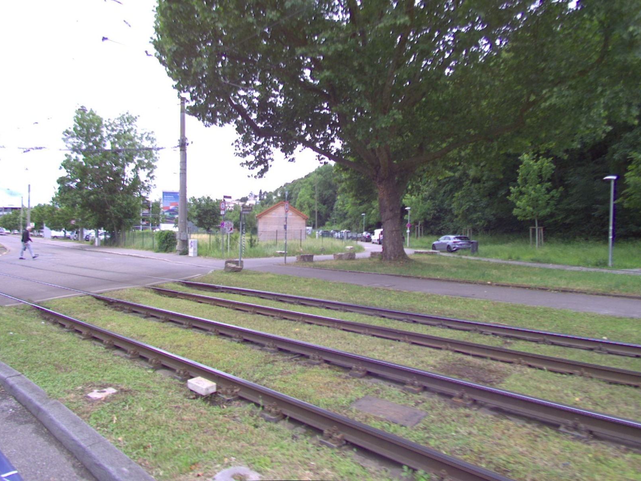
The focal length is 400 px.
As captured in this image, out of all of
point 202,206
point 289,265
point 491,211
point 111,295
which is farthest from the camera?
point 202,206

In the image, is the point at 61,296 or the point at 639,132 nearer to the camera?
the point at 61,296

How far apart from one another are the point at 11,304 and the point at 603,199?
3709cm

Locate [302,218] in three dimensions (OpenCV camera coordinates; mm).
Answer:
(-2169, -2488, 46156)

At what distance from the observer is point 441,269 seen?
15.1 metres

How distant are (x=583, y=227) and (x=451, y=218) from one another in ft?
49.1

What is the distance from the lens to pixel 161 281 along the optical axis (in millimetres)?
11407

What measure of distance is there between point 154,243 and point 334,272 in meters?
23.4

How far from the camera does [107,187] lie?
40.7m

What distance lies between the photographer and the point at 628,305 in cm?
883

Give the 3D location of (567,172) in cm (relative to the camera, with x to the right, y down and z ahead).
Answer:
(2120, -565, 3597)

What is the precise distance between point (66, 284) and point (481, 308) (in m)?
9.91

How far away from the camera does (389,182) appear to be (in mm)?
18867

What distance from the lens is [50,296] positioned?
27.8 ft

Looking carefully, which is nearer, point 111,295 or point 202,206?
point 111,295

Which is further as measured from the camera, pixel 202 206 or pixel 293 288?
pixel 202 206

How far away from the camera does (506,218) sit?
130ft

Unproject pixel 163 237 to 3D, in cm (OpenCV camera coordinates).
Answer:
(-1251, -21, 3110)

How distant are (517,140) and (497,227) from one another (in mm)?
24517

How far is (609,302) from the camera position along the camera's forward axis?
30.4 ft

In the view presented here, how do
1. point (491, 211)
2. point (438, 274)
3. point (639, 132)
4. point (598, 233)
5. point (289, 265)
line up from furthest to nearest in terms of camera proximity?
point (491, 211) > point (598, 233) > point (639, 132) > point (289, 265) > point (438, 274)

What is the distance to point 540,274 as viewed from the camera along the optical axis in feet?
43.2

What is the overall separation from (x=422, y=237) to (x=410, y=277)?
1227 inches
